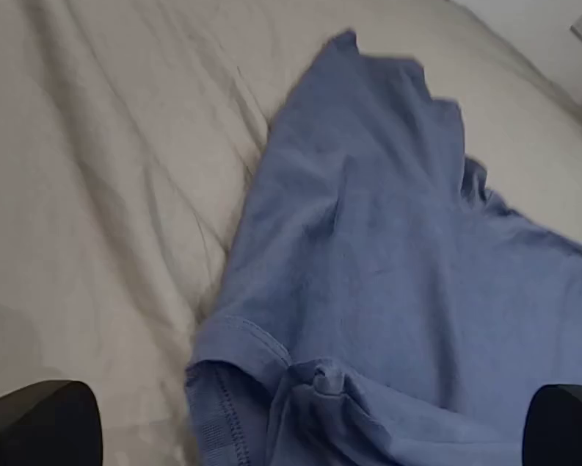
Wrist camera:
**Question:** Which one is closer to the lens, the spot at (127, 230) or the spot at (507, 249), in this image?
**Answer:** the spot at (127, 230)

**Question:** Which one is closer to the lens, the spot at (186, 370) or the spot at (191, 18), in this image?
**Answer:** the spot at (186, 370)

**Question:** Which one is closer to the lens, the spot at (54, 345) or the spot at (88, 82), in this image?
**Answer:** the spot at (54, 345)

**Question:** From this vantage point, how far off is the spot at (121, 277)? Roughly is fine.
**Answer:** It's about 16 cm away.

